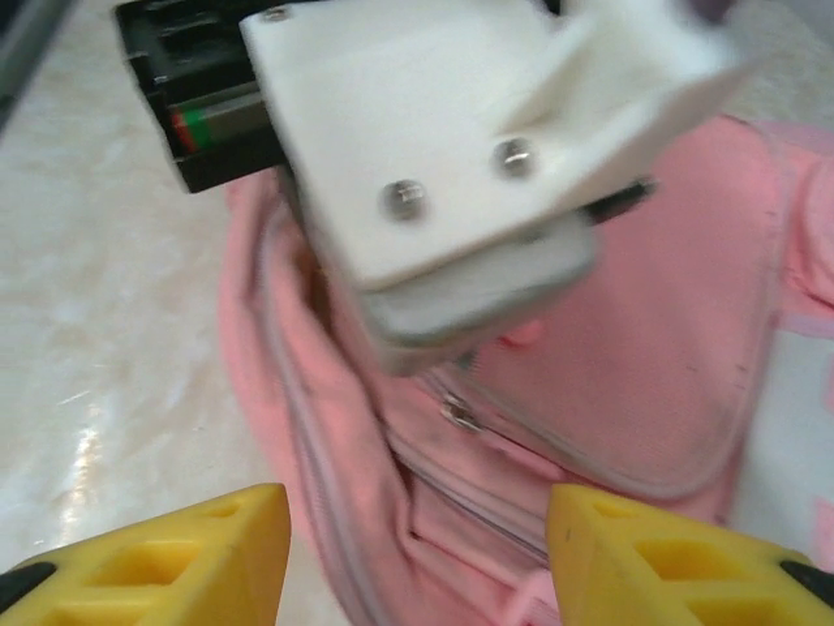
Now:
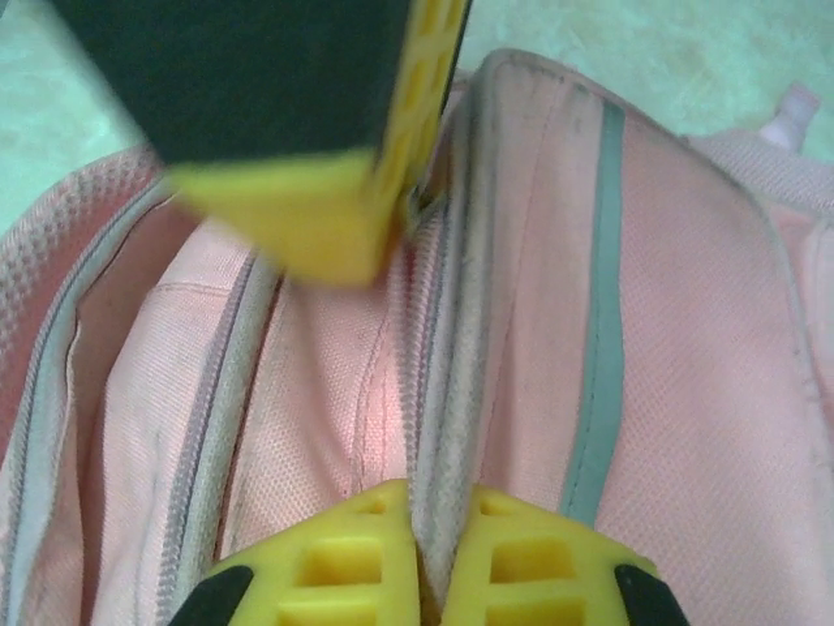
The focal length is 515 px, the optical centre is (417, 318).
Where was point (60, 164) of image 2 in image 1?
[74, 185]
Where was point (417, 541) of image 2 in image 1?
moved
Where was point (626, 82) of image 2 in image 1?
hidden
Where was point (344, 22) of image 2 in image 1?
out of view
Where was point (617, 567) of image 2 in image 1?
on the gripper
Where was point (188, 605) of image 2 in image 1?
on the gripper
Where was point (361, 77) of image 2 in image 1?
out of view
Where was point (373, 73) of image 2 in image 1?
out of view
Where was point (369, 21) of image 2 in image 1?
out of view
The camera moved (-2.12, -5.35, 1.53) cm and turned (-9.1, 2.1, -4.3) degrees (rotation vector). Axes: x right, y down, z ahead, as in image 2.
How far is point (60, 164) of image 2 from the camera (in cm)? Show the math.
In image 1: (74, 185)
Lens distortion: small
With the camera's turn undone = (74, 185) rotated by (9.1, -2.1, 4.3) degrees = (39, 59)
Disparity in y = 59 - 164 = -105 px
Pixels from centre = 59 - 318 = -259 px
Depth = (focal length * move down - pixels from centre * move ahead) / disparity = (515 * (-5.35) - (-259) * 1.53) / (-105) = (-2755.25 - (-396.27)) / (-105) = -2358.98 / (-105) = 22.5 cm
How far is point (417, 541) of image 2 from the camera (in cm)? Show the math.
In image 1: it moved, so can't triangulate
Estimated depth ≈ 7.4 cm
